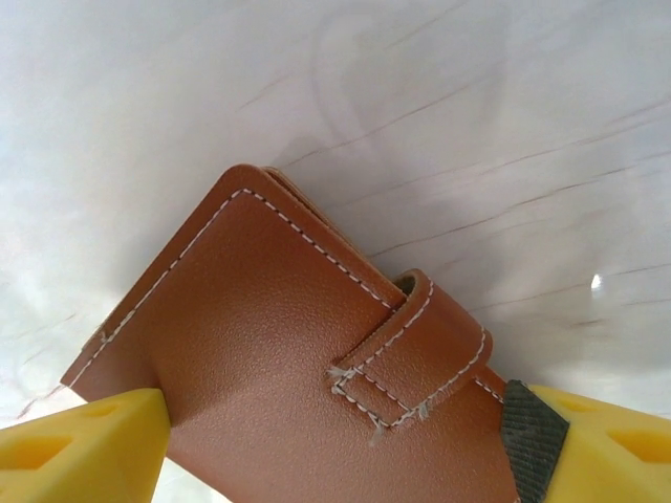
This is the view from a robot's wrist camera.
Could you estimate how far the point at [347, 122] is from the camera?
8.7 centimeters
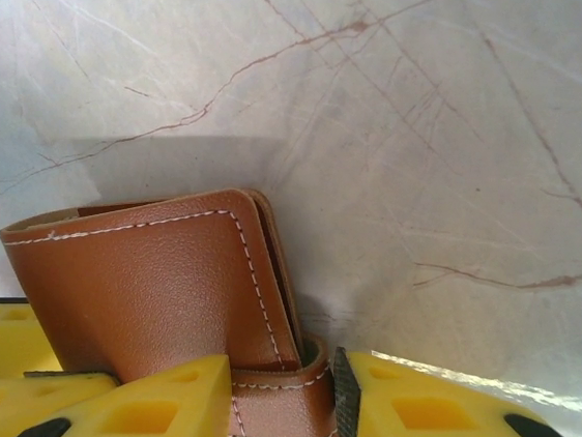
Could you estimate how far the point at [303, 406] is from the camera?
8.8 centimeters
